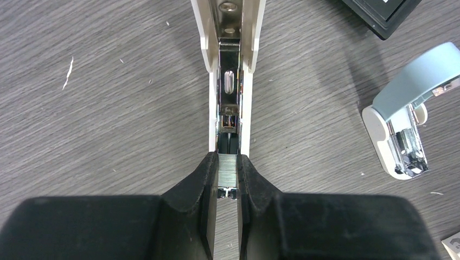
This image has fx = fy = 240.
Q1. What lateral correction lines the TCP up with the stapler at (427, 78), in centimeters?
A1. right by 8.9

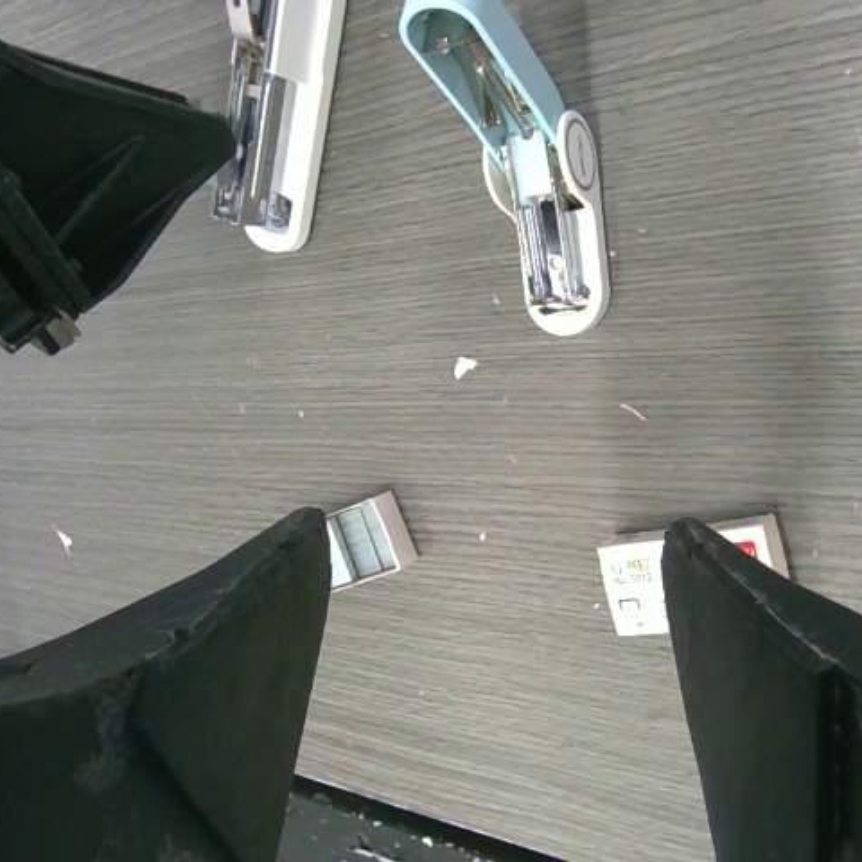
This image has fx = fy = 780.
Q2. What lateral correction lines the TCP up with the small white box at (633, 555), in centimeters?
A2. right by 4.2

